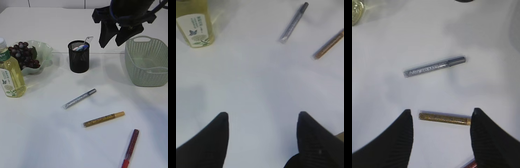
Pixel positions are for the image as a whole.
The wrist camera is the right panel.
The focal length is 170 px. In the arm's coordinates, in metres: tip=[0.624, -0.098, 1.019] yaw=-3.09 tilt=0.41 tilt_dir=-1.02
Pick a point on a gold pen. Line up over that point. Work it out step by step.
Gold pen: pixel (444, 118)
Spot straight below the gripper: (461, 82)
Offset right in the image ≈ -0.033 m
Offset up in the image ≈ -0.069 m
Image right, in the arm's axes = (cos(yaw), sin(yaw)) = (cos(-3.09), sin(-3.09)) = (-0.999, -0.052)
Image up, in the arm's axes = (-sin(yaw), cos(yaw)) = (0.052, -0.999)
Move = offset right × image right + offset up × image up = -0.033 × (-0.999, -0.052) + (-0.069) × (0.052, -0.999) = (0.029, 0.071) m
Goal = tip + move = (0.624, -0.098) + (0.029, 0.071) = (0.653, -0.027) m
Length of the move = √(0.029² + 0.071²) = 0.077 m
Already lined up (within 0.02 m)? 0.077 ≥ 0.02, so no
